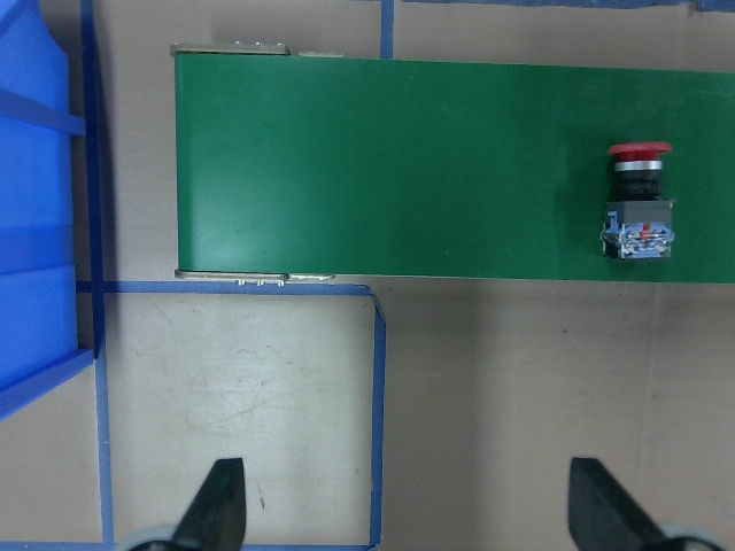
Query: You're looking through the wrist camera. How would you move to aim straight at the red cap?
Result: 6.9 in right and 4.8 in up, then it's aligned.
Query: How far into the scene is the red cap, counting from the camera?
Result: Roughly 14.6 in.
